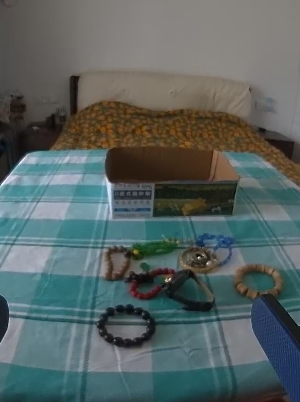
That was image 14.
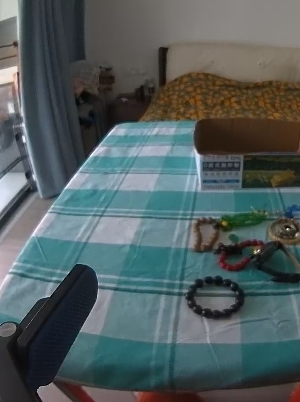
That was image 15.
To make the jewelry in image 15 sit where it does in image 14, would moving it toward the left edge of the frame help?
Yes
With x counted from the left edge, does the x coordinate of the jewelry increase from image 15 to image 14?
No
